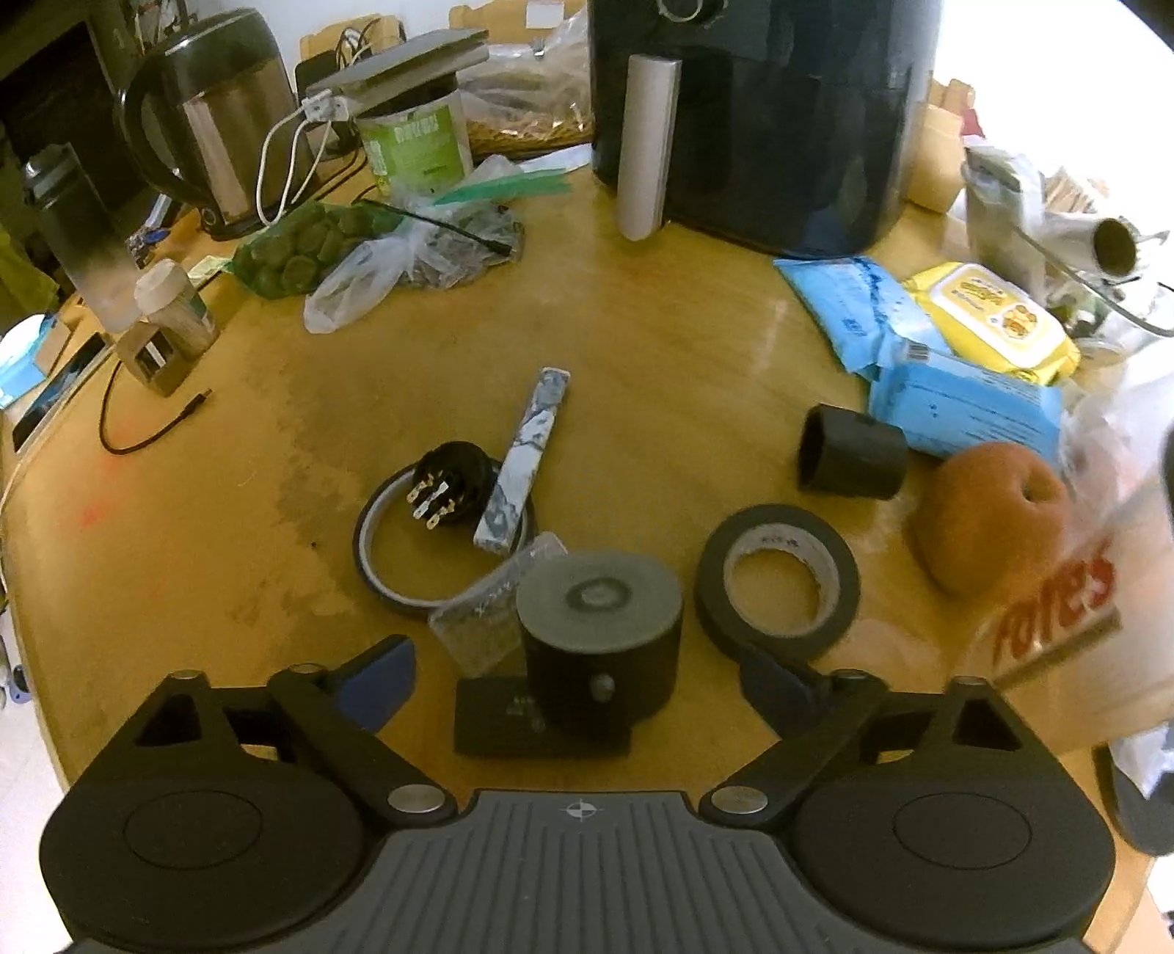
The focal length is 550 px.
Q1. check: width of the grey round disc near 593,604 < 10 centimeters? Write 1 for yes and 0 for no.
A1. 1

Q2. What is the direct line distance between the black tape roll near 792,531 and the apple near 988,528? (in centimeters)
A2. Best guess: 9.1 centimeters.

